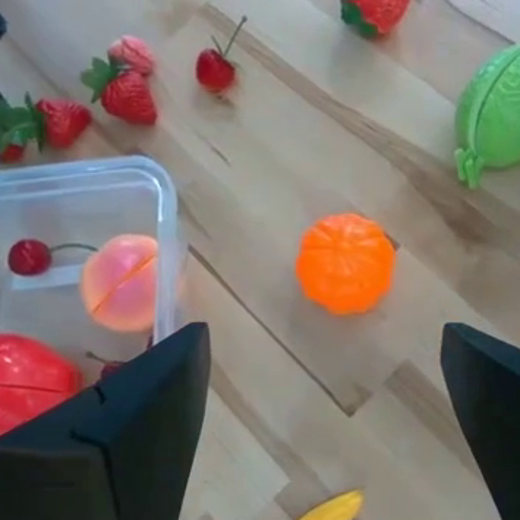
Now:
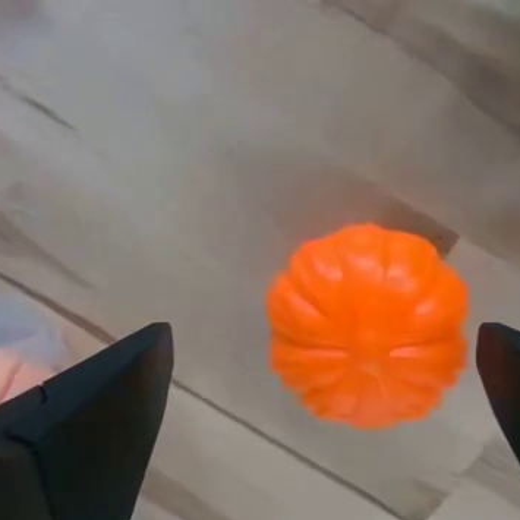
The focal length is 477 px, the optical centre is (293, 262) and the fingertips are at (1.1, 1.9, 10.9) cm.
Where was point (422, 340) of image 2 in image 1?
[368, 253]
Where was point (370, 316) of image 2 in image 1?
[346, 237]
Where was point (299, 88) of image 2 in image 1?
[337, 166]
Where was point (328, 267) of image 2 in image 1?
[333, 223]
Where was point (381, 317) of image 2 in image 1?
[350, 239]
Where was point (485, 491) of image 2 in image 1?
[394, 397]
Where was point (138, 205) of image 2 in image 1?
[249, 202]
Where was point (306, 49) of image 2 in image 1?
[344, 152]
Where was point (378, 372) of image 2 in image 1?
[345, 261]
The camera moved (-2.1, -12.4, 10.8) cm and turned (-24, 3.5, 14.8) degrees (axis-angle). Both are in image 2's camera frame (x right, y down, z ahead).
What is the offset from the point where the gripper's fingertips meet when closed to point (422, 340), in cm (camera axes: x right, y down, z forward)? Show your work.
Same point in image 1: (368, 253)
Lens distortion: small
Without the rotation = (368, 253) rotated by (24, -3.5, -14.8) degrees = (312, 24)
Disparity in y = 24 - 340 = -316 px
Pixels from centre = 24 - 262 = -238 px
Depth = (focal length * move down - pixels from centre * move ahead) / disparity = (477 * (-12.4) - (-238) * 10.8) / (-316) = (-5914.8 - (-2570.4)) / (-316) = -3344.4 / (-316) = 10.6 cm
Right of the camera = (x - centre x) * depth / focal length = (422 - 293) * 10.6 / 477 = 2.9 cm
Down from the camera = (y - centre y) * depth / focal length = (340 - 262) * 10.6 / 477 = 1.7 cm
From the fingertips = (right, down, depth) - fingertips = (2.9, 1.7, 10.6) - (1.1, 1.9, 10.9) = (1.8, -0.2, -0.3) cm
Would closing now pinch that exact spot? yes
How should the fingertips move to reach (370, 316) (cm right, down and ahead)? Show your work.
Same point in image 1: (346, 237)
Lens distortion: small
Without the rotation = (346, 237) rotated by (24, -3.5, -14.8) degrees = (284, 11)
Disparity in y = 11 - 316 = -305 px
Pixels from centre = 11 - 262 = -251 px
Depth = (focal length * move down - pixels from centre * move ahead) / disparity = (477 * (-12.4) - (-251) * 10.8) / (-305) = (-5914.8 - (-2710.8)) / (-305) = -3204 / (-305) = 10.5 cm
Right of the camera = (x - centre x) * depth / focal length = (370 - 293) * 10.5 / 477 = 1.7 cm
Down from the camera = (y - centre y) * depth / focal length = (316 - 262) * 10.5 / 477 = 1.2 cm
From the fingertips = (right, down, depth) - fingertips = (1.7, 1.2, 10.5) - (1.1, 1.9, 10.9) = (0.6, -0.7, -0.4) cm
Would closing now pinch that exact spot? yes
